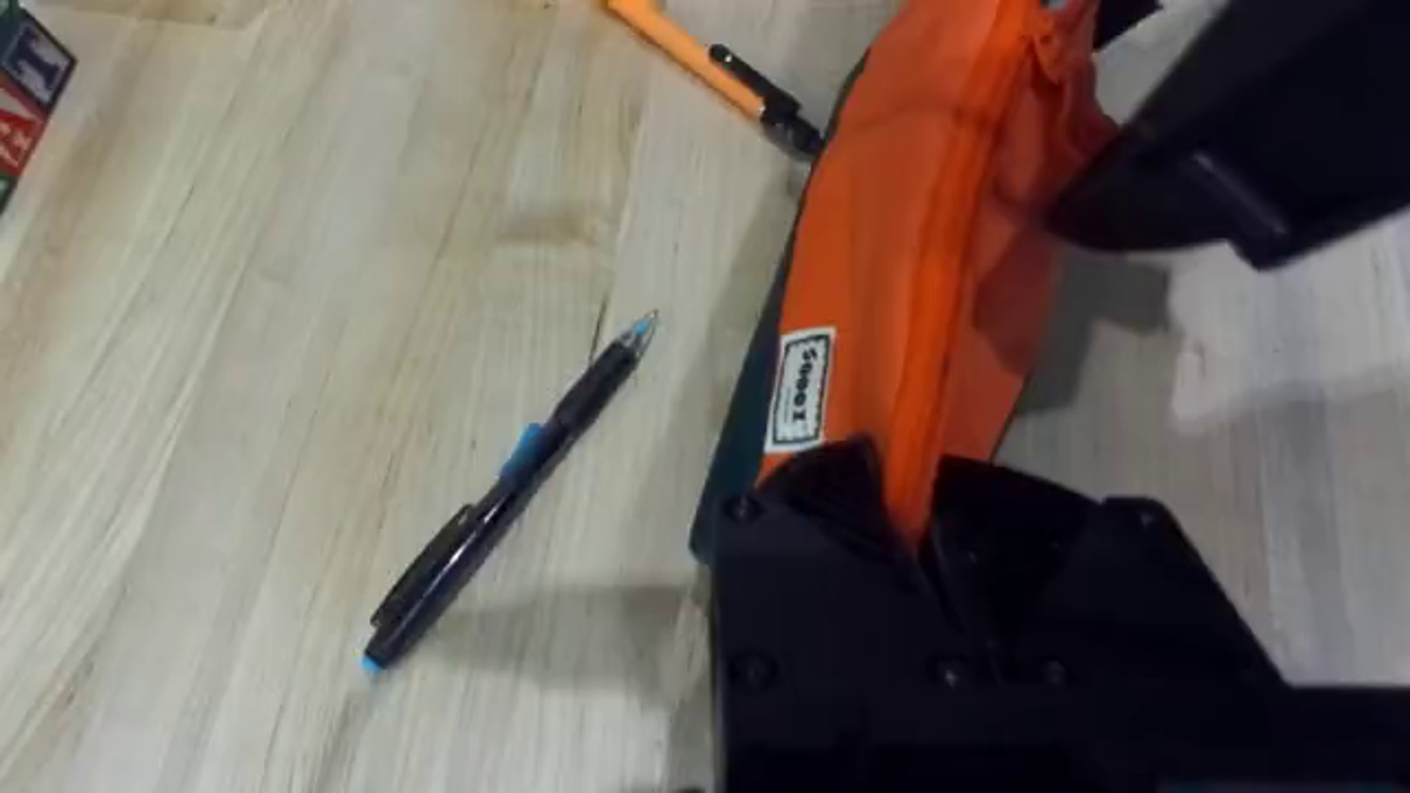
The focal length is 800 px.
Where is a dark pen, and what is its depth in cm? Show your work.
Pixel: (510, 496)
Edges: (366, 663), (643, 317)
Span in pixels = sqrt((643 - 366)^2 + (663 - 317)^2) = 443 px
Actual span: about 14.1 cm
Distance = focal length * actual span / span in pixels = 800 * 14.1 / 443 = 25.5 cm
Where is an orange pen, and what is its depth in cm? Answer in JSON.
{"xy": [708, 53], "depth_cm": 31.7}
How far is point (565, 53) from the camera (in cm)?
33.3
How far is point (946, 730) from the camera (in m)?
0.096
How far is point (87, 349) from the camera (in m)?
0.292
